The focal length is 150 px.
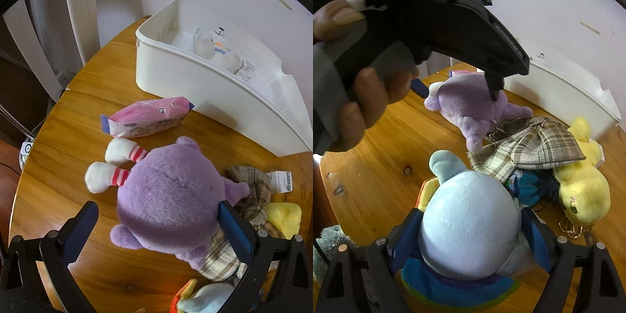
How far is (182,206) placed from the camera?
0.285 feet

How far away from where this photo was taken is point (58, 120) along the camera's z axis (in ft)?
0.462

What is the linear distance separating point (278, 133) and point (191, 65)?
14.2 cm

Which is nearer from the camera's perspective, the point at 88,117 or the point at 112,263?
the point at 112,263

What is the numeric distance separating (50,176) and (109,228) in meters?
0.082

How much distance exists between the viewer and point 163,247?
8.8cm

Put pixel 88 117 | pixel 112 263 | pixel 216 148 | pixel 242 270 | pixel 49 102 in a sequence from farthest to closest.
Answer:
1. pixel 49 102
2. pixel 216 148
3. pixel 88 117
4. pixel 112 263
5. pixel 242 270

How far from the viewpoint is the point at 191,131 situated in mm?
170

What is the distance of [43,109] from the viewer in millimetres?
494

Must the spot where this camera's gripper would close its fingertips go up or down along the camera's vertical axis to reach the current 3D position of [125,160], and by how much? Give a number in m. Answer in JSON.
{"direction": "up", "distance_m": 0.036}

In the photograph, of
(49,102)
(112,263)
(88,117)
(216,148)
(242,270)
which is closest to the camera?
(242,270)

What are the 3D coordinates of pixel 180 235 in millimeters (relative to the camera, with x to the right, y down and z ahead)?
(16, 51, 85)

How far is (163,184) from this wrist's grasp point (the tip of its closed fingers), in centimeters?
4.4

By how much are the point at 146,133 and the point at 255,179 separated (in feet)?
0.431

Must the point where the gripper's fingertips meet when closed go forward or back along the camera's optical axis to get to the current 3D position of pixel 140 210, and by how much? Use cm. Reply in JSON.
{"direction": "back", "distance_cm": 4.0}

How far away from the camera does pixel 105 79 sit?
0.166m

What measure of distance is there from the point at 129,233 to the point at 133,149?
65mm

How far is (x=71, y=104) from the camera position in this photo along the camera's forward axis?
5.86 inches

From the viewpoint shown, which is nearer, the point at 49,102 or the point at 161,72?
the point at 161,72

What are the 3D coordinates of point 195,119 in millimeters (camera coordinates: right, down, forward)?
(48, -45, 175)

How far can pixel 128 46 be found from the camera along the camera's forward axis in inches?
7.55

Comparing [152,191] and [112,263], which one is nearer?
[152,191]

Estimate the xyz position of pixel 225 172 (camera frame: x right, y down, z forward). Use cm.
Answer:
(8.3, 1.9, 16.5)

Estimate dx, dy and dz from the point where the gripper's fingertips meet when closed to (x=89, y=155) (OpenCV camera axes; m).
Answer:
(-0.067, -0.041, 0.010)

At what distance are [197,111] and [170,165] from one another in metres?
0.112

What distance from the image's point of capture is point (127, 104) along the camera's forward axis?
0.532ft

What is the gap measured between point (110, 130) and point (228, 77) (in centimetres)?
11.7
